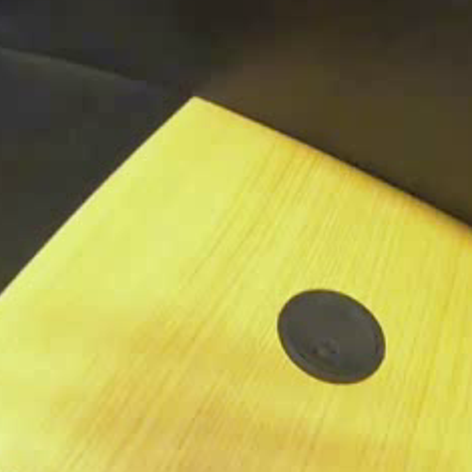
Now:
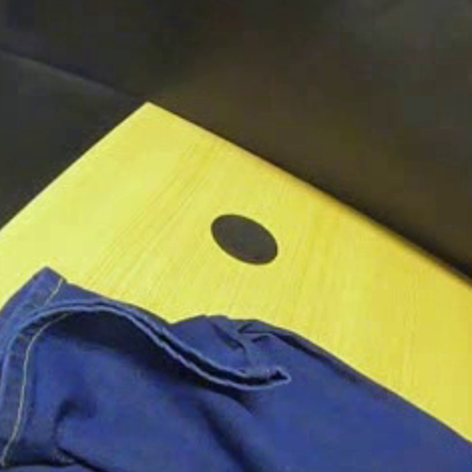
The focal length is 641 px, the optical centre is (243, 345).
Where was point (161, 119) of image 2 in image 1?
[217, 119]
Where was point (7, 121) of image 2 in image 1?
[14, 132]
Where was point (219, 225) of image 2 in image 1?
[295, 307]
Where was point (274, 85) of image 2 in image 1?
[374, 67]
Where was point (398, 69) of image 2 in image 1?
out of view
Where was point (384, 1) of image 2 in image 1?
out of view
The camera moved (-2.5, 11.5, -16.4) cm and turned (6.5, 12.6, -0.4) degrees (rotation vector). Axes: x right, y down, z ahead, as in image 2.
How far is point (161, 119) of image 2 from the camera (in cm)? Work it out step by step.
Match in image 1: (217, 119)
Lens distortion: too large to triangulate
Depth ≈ 53.6 cm
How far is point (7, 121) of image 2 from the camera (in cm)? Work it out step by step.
Match in image 1: (14, 132)
Lens distortion: too large to triangulate
Depth ≈ 55.0 cm
